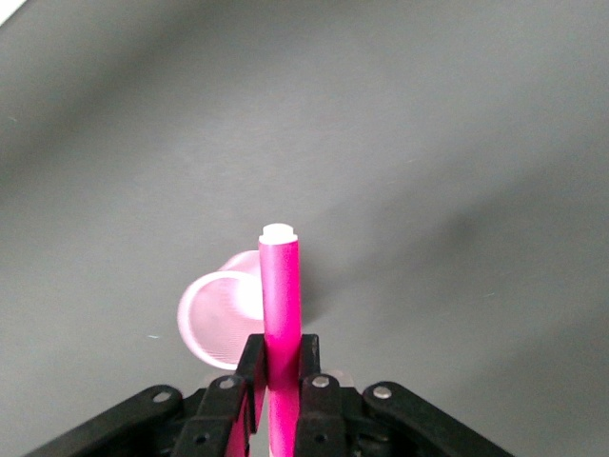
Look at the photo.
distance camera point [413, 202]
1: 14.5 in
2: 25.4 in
1
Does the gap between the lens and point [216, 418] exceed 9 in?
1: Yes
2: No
2
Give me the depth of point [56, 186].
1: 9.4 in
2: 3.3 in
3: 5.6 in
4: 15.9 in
4
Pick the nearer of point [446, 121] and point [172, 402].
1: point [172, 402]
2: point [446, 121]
1
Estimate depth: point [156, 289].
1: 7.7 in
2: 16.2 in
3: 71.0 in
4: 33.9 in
2
